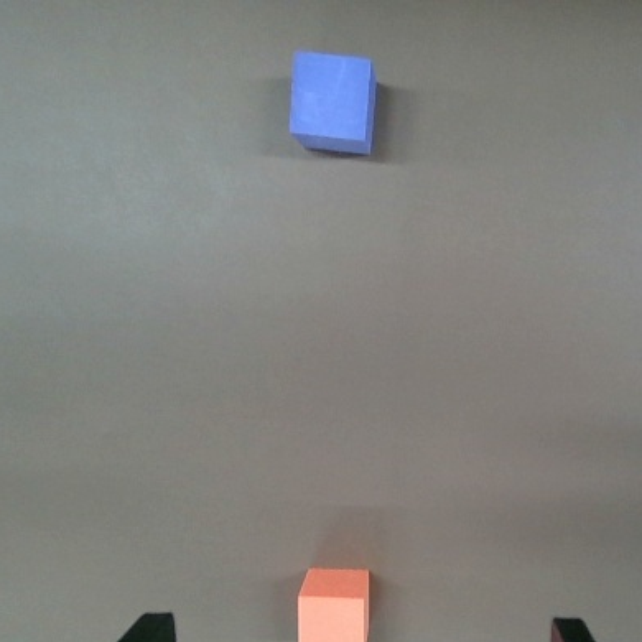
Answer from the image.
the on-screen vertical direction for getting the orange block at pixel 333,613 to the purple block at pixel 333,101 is up
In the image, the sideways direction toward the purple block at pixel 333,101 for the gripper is left.
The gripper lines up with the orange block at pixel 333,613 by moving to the left.
